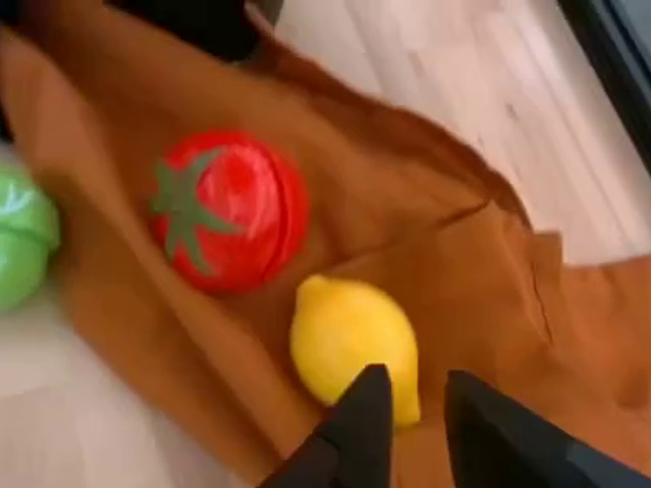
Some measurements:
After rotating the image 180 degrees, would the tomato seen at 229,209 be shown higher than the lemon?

no

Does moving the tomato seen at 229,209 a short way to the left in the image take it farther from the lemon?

yes

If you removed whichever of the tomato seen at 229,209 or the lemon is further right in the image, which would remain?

the tomato

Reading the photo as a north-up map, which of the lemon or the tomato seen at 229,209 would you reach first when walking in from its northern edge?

the tomato

